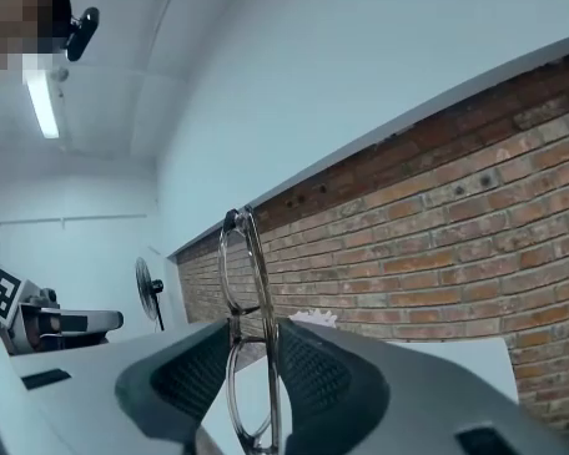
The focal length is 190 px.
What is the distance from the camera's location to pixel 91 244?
177.8 centimetres

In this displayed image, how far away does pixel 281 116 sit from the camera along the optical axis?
71.6 centimetres

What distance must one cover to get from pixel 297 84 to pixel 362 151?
1.197 feet

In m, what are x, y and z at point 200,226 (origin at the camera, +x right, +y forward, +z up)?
(-0.645, 1.355, 0.008)

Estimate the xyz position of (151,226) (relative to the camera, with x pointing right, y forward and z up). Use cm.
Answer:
(-197.3, 239.9, 1.4)

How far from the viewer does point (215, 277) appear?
1.547 metres

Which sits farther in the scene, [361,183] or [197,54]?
[197,54]

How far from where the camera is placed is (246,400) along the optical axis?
423mm

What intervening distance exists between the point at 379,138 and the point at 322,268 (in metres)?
0.538

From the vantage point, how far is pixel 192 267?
1.950m

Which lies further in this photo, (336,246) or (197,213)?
(197,213)

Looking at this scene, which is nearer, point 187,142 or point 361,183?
point 361,183

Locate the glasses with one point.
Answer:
(242, 267)

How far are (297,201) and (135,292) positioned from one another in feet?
8.572

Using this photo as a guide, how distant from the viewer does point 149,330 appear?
2.036m

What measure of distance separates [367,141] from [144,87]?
2.301 meters

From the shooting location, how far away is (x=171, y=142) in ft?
6.240

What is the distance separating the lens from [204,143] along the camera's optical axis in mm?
1245
